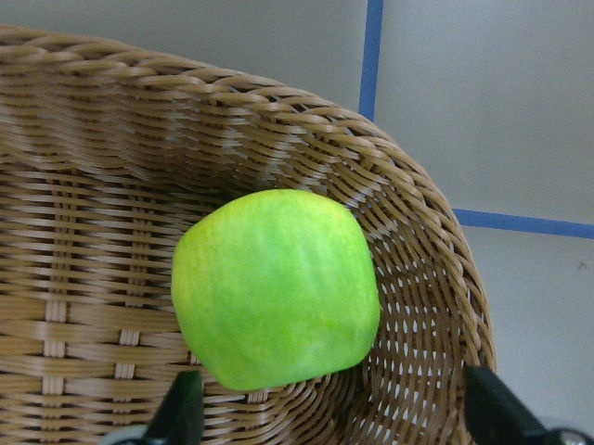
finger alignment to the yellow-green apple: left: 0.021m, up: 0.033m
